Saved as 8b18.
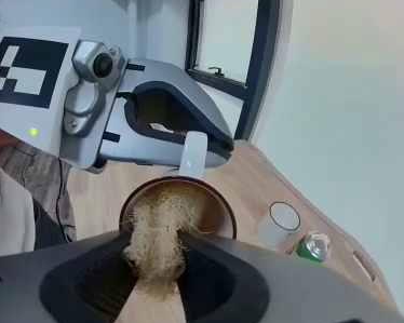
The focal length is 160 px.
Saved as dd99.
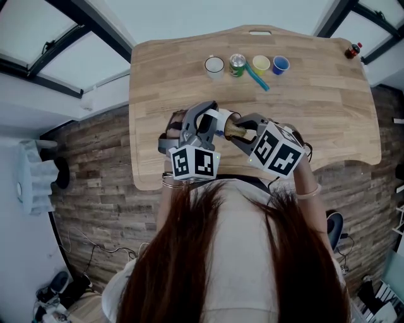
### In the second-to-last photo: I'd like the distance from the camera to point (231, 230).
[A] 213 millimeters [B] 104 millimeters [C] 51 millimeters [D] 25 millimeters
[B]

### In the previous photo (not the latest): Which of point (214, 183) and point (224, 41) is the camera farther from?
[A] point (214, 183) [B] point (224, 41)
[B]

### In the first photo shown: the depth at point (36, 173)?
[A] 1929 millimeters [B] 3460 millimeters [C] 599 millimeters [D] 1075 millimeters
[D]

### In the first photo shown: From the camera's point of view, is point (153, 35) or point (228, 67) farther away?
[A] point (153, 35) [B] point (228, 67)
[A]

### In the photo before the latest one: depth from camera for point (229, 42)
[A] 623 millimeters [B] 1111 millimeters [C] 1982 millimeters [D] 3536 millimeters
[B]

